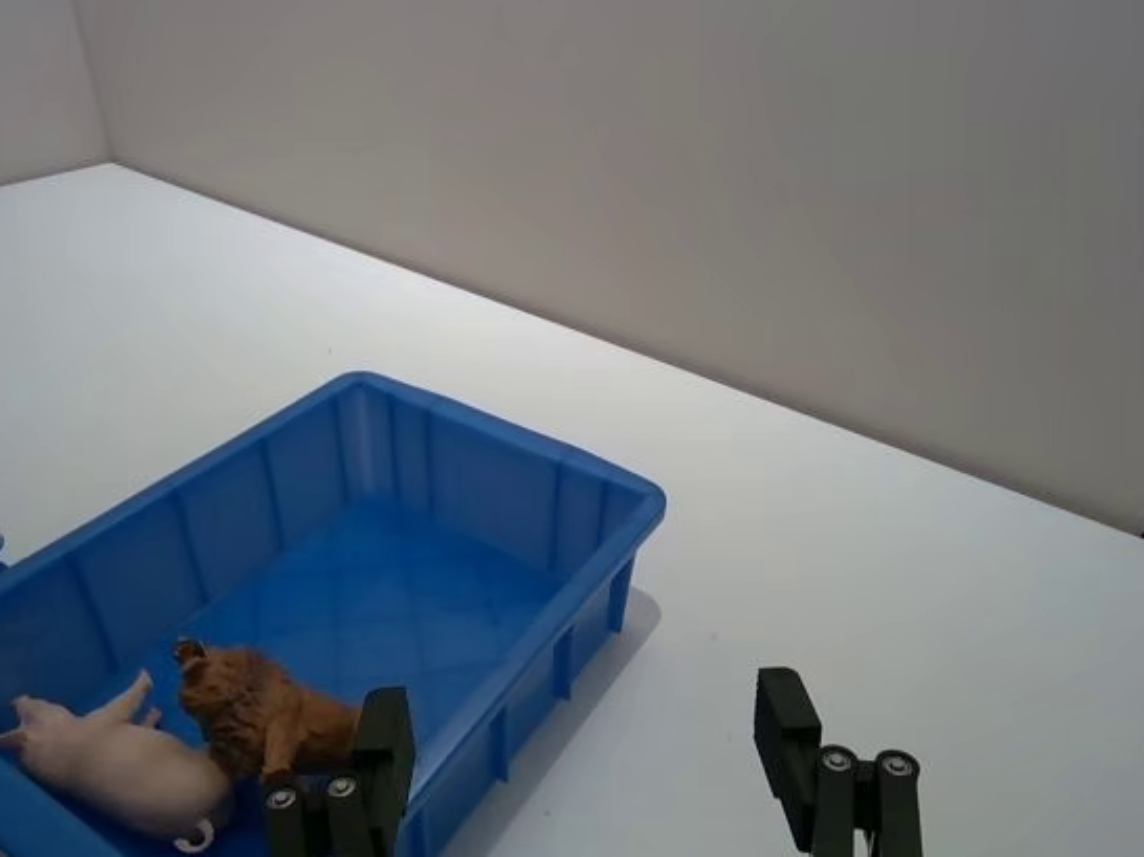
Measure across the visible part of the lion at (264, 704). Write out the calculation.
Physical size ≈ 3.9 cm
Opposite edges: (253, 775), (271, 659)
Size in pixels = sqrt((271 - 253)^2 + (775 - 659)^2) = 117 px
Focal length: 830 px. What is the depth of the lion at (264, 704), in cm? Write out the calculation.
Distance = focal length * physical size / size in pixels = 830 * 3.9 / 117 = 27.7 cm
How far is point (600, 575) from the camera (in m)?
0.315
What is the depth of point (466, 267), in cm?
67.3
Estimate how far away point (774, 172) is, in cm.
50.2
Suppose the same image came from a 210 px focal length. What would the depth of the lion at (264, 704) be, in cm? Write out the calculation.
Distance = focal length * physical size / size in pixels = 210 * 3.9 / 117 = 7.0 cm
